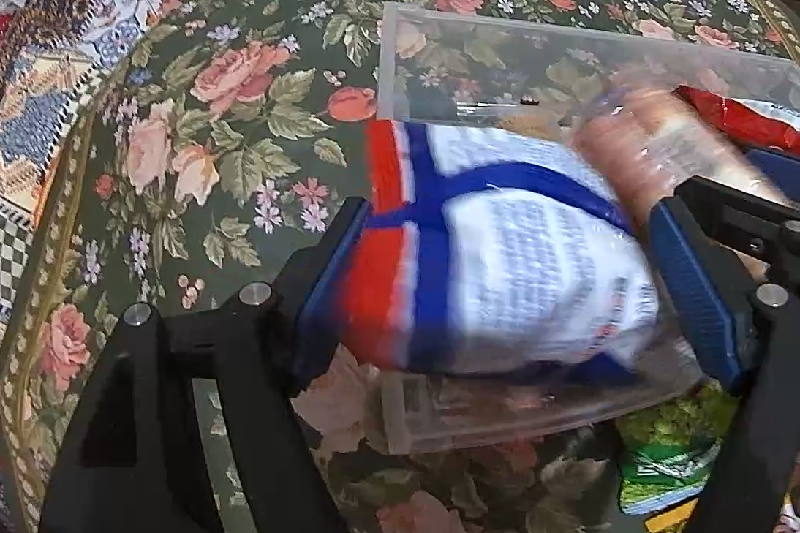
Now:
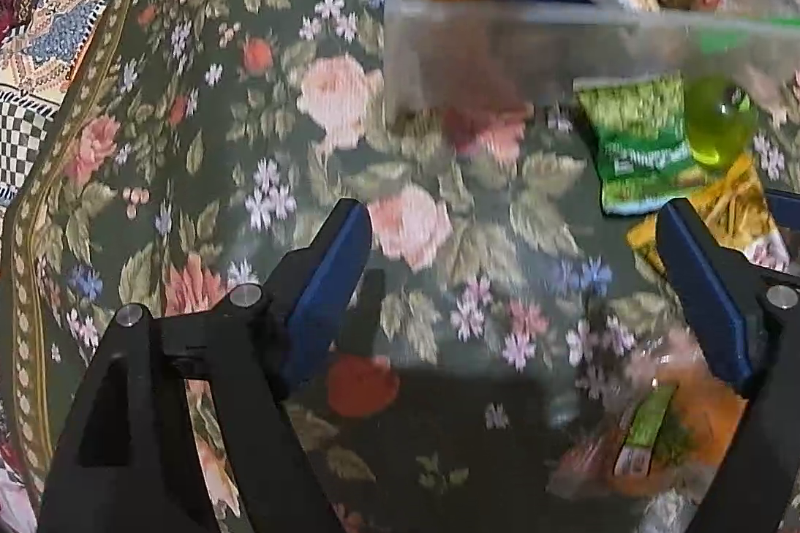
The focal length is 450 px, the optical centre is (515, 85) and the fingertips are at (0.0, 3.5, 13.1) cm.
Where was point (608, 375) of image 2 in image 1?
out of view
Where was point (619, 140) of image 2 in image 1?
[647, 449]
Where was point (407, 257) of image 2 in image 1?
out of view
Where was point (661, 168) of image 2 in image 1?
[686, 476]
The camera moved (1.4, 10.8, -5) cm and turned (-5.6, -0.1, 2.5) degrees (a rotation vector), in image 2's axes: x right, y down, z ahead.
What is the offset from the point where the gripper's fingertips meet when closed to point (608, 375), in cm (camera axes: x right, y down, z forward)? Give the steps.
Same point in image 1: out of view, so can't triangulate
Depth by eye ≈ 14.7 cm
Right of the camera ≈ 3.6 cm
Down from the camera ≈ 11.4 cm
Offset = (right, down, depth) - fingertips = (3.6, 11.4, 14.7) - (0.0, 3.5, 13.1) = (3.6, 7.9, 1.6) cm
If I closed now, would that point be between the fingertips? no
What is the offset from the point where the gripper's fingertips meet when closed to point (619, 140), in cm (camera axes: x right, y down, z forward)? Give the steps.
Same point in image 1: (647, 449)
Lens distortion: too large to triangulate
Depth by eye ≈ 19.5 cm
Right of the camera = (x - centre x) × depth / focal length = (619 - 515) × 19.5 / 450 = 4.5 cm
Down from the camera = (y - centre y) × depth / focal length = (140 - 85) × 19.5 / 450 = 2.4 cm
Offset = (right, down, depth) - fingertips = (4.5, 2.4, 19.5) - (0.0, 3.5, 13.1) = (4.5, -1.1, 6.4) cm
If I closed now, would that point be between the fingertips? no
